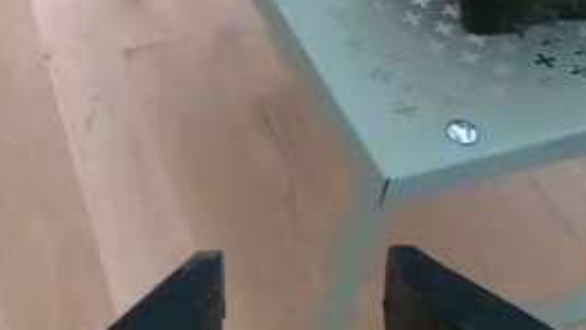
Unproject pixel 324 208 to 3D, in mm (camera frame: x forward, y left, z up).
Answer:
(384, -15, -23)

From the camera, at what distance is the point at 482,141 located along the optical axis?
0.214 metres

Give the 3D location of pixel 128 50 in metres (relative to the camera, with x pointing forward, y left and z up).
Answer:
(0.451, 0.106, 0.073)

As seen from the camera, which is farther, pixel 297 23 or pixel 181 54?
pixel 181 54

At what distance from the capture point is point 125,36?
0.461 metres

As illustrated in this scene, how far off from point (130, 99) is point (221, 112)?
55 millimetres

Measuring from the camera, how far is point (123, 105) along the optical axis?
0.419m

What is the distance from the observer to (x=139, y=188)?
0.380 m

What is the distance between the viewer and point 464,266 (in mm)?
369

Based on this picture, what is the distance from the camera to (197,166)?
1.292 feet

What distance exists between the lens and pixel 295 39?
0.237 metres

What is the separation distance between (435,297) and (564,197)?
34.4cm

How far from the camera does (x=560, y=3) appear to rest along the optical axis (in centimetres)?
23.3

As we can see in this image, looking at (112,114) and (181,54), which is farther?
(181,54)

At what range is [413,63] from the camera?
0.234 m

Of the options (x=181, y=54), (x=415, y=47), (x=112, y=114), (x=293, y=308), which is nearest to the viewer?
(x=415, y=47)

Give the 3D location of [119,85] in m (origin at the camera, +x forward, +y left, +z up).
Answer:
(0.430, 0.106, 0.048)

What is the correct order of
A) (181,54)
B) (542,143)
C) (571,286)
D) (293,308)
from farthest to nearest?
(181,54), (571,286), (293,308), (542,143)

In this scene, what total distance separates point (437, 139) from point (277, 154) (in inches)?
7.89

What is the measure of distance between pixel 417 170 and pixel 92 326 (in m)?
0.188

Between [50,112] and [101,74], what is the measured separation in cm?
4.3

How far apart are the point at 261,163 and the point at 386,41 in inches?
6.76
